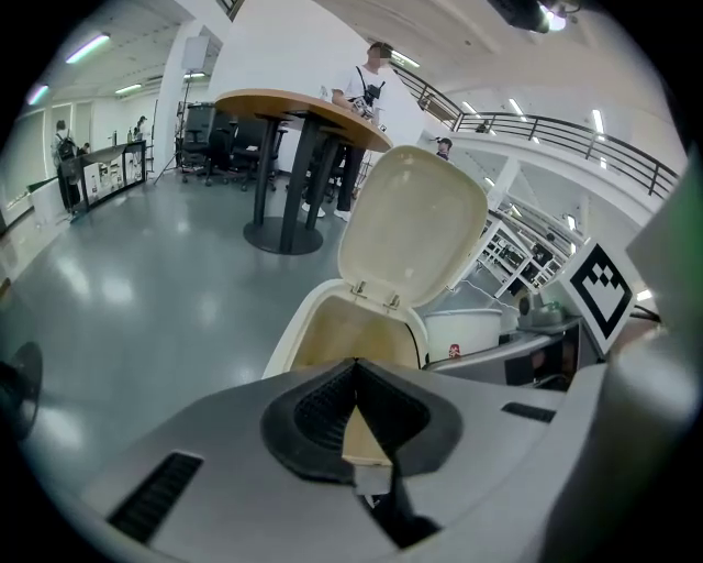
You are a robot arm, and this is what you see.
What's the length of the vector from the spot at (234, 169) to the spot at (446, 274)? Answer in cm. 280.4 cm
What's the length of the vector from the spot at (448, 222) to the spot at (258, 389)? Answer in cm. 27.9 cm
What's the length of the vector from the spot at (256, 377) to the spot at (330, 158)? Answer in cm. 122.0 cm
